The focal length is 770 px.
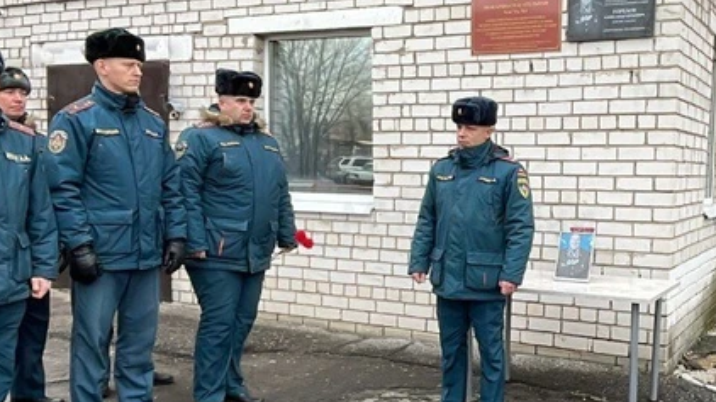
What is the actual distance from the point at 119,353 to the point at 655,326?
124 inches

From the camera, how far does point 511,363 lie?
549 cm

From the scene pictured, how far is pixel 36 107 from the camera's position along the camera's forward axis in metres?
8.25

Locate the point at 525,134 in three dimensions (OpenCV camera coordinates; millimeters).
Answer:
(1227, -486, 5528)

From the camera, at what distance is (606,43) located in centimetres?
515

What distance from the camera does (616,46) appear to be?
16.7 feet

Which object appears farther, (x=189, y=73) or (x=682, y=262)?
(x=189, y=73)

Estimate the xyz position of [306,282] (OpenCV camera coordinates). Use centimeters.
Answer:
(-40, 70, 681)

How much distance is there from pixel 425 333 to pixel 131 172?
104 inches

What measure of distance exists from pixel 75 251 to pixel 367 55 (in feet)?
9.82

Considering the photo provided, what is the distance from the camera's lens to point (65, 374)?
19.6ft

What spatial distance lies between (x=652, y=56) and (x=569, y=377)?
7.50ft

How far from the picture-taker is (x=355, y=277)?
6479 millimetres

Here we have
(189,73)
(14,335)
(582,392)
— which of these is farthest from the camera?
(189,73)

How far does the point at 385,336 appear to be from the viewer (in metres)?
6.33

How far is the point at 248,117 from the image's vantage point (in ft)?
16.5

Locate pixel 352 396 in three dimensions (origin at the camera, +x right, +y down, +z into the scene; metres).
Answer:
(-0.02, 1.27, 5.07)

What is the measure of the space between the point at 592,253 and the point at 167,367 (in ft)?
10.6

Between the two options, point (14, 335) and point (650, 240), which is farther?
point (650, 240)

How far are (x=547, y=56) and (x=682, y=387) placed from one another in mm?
2515

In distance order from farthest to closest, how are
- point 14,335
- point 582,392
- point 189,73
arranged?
point 189,73 → point 582,392 → point 14,335

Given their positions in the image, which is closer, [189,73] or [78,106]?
[78,106]

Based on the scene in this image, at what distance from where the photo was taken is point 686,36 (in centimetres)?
501
